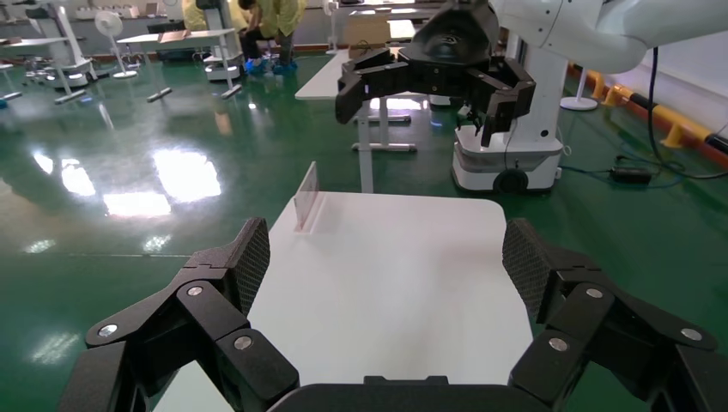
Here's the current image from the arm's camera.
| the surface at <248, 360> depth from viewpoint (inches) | 3.2 |
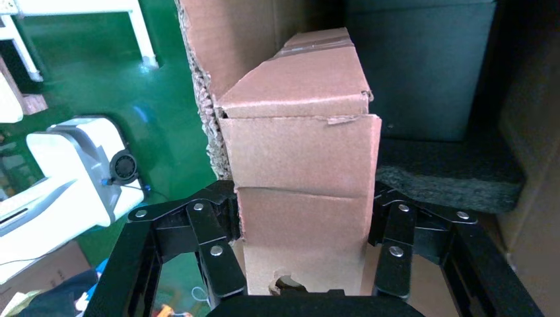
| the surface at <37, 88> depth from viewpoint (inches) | 72.7 |
